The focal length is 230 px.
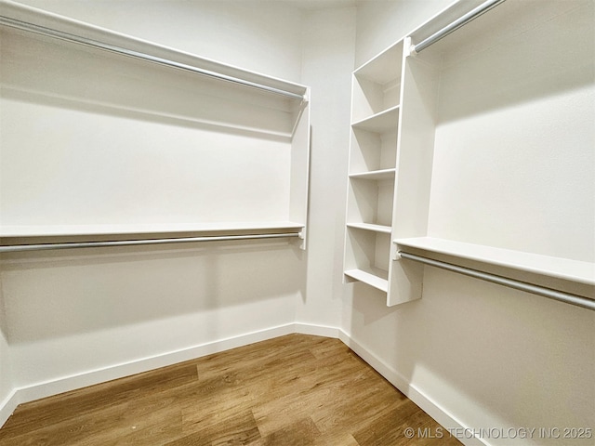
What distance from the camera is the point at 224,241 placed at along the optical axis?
5.96 ft

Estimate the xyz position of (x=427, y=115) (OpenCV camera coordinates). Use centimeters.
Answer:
(72, -60, 129)

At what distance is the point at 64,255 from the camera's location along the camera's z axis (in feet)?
4.53

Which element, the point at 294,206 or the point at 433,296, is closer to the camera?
the point at 433,296

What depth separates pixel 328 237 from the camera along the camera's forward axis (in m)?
2.05

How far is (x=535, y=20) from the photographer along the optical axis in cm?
95

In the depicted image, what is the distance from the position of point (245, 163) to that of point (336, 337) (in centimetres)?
172

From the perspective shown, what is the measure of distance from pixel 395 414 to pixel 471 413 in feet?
1.29

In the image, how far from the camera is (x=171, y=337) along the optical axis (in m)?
1.71

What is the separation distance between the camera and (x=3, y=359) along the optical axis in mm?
1278

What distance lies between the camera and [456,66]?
4.04 ft

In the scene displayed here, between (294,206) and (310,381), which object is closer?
(310,381)

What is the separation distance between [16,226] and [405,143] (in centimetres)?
219

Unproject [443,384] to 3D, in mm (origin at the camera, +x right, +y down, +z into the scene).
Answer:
(824, 908, 1305)

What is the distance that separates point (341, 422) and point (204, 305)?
119 centimetres

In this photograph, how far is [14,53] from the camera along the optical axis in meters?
1.23

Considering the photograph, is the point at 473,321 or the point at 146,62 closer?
the point at 473,321

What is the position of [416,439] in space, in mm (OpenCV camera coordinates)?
(632, 1144, 1227)

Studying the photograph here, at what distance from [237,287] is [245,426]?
88 centimetres

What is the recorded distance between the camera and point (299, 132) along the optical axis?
1.87 meters

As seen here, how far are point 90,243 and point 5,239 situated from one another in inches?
16.3
